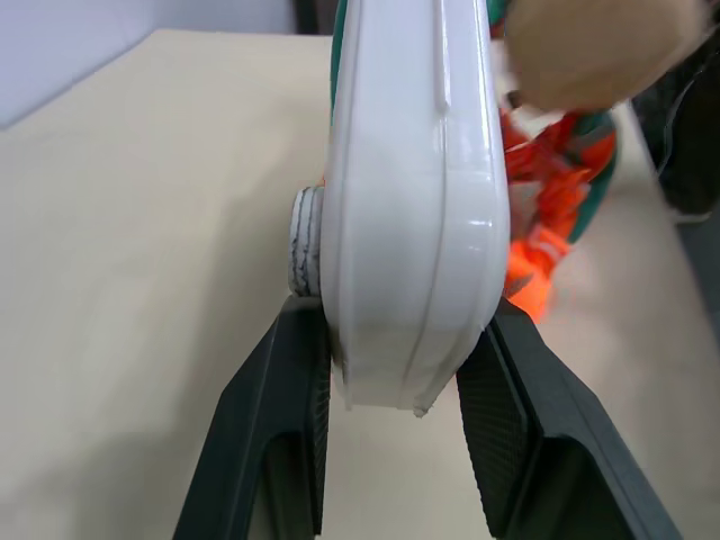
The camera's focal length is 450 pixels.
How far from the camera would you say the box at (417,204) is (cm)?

Close to 6.0 centimeters.

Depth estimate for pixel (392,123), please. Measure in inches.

Somewhere near 2.5 inches.

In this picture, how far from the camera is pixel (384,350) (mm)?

Close to 71 millimeters.

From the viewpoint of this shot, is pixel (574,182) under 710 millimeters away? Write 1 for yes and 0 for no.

1

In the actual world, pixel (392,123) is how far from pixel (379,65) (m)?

Roughly 0.012 meters in a straight line.

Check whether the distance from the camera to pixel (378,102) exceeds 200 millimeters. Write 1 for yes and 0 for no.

0

